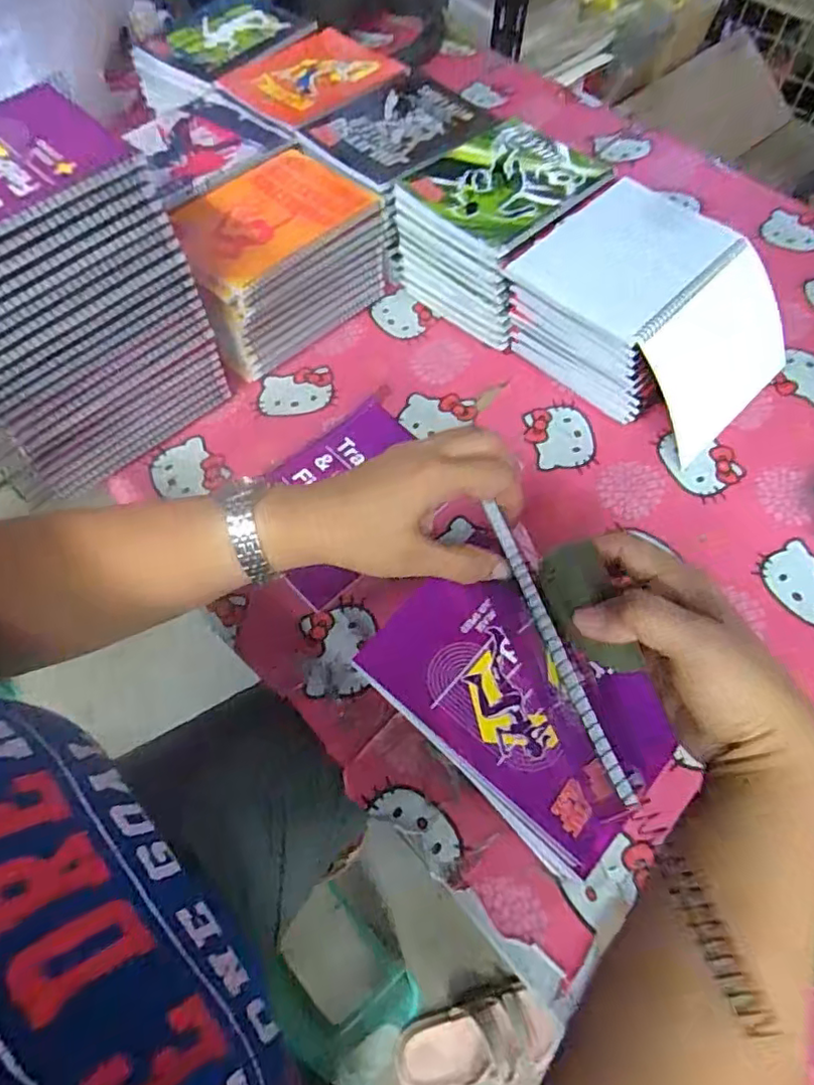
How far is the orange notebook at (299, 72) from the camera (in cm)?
77.2
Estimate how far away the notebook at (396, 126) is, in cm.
70.6
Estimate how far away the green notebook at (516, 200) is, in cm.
65.4
